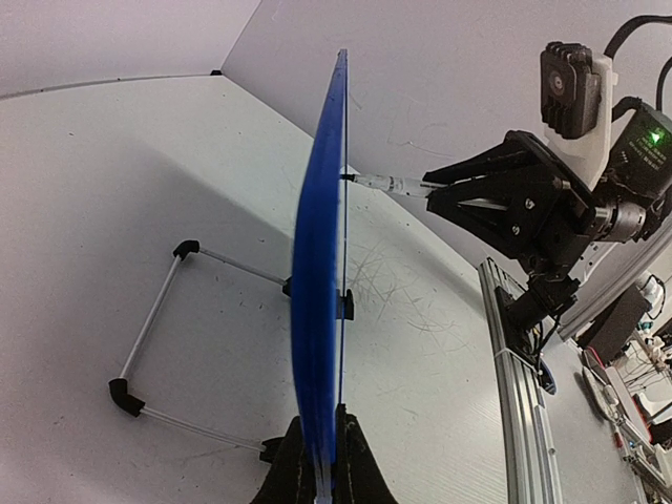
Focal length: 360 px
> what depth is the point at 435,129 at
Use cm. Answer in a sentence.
The distance from the camera to the point at 435,129 is 68.0cm.
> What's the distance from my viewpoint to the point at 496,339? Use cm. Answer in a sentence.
Looking through the camera, the point at 496,339 is about 52.1cm away.
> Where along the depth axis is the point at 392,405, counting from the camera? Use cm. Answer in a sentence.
In camera coordinates, the point at 392,405 has a depth of 30.2cm.
